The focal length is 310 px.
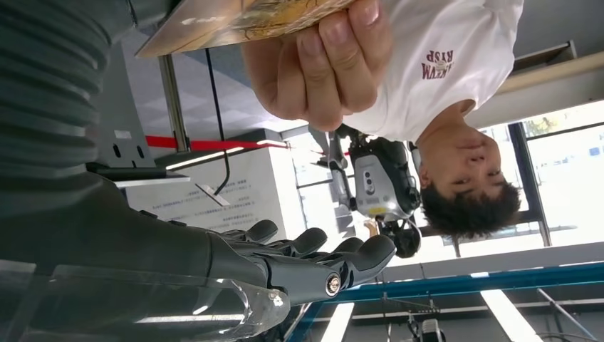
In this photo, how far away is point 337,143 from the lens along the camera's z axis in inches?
69.23

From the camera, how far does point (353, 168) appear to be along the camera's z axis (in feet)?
5.32

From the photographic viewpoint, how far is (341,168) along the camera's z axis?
174.3cm

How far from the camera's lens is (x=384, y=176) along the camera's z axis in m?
1.51

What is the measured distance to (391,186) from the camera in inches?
58.60

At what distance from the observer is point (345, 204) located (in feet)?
5.60

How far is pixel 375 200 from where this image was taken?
4.976 feet

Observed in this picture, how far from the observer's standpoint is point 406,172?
5.058 ft
